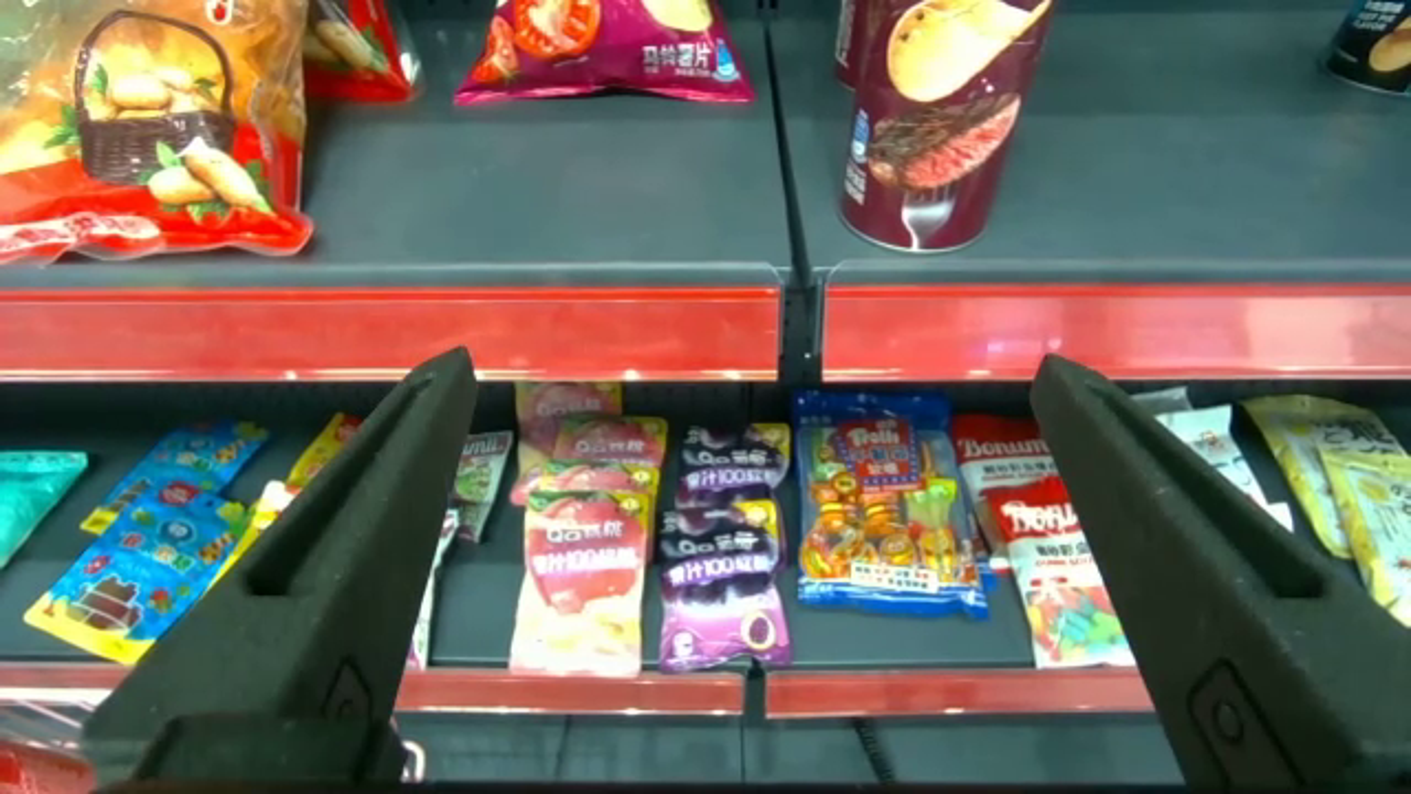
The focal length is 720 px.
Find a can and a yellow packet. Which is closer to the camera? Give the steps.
Can: pixel (949, 56), depth ~ 24.9 cm
Yellow packet: pixel (1310, 426), depth ~ 75.5 cm
Comparison: 24.9 < 75.5
Closer: can
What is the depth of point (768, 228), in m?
0.316
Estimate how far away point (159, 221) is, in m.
0.304
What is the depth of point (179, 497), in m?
0.703
